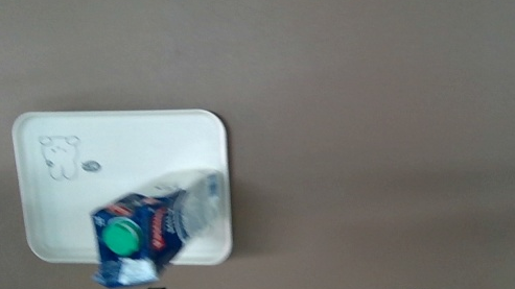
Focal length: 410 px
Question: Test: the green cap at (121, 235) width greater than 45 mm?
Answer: No.

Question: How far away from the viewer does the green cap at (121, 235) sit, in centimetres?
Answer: 37.7

